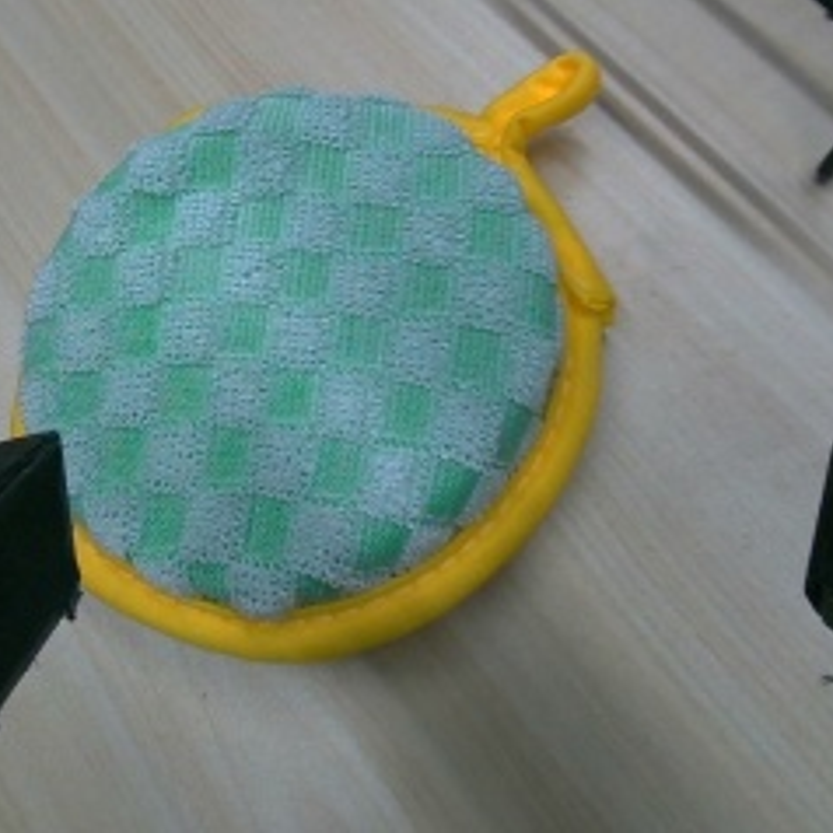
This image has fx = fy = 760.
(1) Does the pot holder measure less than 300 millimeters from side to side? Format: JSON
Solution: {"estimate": true}
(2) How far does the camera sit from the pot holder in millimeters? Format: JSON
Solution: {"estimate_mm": 142}
